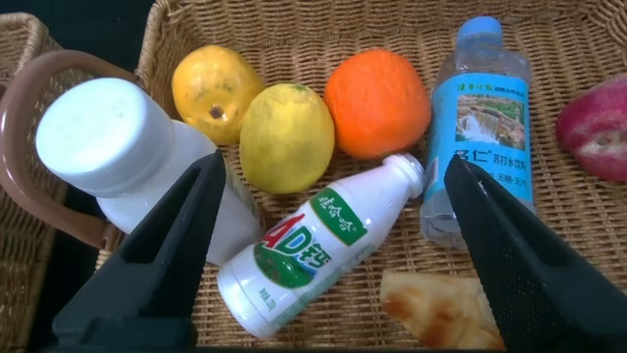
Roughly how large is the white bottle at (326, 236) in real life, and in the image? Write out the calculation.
True size ~ 14.0 cm
Edge pixels: (231, 313), (418, 163)
Size in the image = sqrt((418 - 231)**2 + (313 - 163)**2) = 240 px
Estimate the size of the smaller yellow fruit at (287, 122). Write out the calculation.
True size ~ 7.1 cm
Edge pixels: (287, 83), (287, 192)
Size in the image = 192 - 83 = 109 px
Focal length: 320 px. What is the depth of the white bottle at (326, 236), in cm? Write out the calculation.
Depth = focal length * true size / size in the image = 320 * 14.0 / 240 = 18.7 cm
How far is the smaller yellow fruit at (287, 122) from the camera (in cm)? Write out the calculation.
Depth = focal length * true size / size in the image = 320 * 7.1 / 109 = 20.8 cm
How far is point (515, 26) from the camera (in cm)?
29.7
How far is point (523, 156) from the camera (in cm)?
18.7
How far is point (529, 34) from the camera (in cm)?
29.2
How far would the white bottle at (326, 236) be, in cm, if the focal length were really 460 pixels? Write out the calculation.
Depth = focal length * true size / size in the image = 460 * 14.0 / 240 = 26.8 cm
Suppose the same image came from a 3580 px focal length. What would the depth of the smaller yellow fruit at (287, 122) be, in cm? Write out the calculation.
Depth = focal length * true size / size in the image = 3580 * 7.1 / 109 = 233.2 cm
